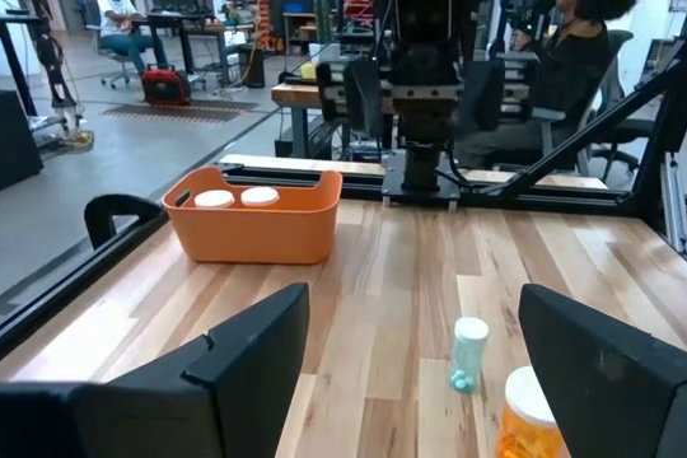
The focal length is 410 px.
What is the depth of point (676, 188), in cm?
59.5
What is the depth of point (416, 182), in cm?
67.1
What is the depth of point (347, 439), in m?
0.300
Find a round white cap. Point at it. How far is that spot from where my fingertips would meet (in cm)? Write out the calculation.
Where the fingertips would meet: at (423, 304), depth ≈ 11.0 cm
Round white cap: at (260, 196), depth ≈ 52.1 cm
Ahead = object depth − fingertip depth = 52.1 − 11.0 = 41.1 cm
Right of the fingertips ≈ -16.9 cm
Down from the fingertips ≈ -6.5 cm
Straight-line distance = √(ahead² + right² + down²) = √(41.1² + (-16.9)² + (-6.5)²) = 44.9 cm
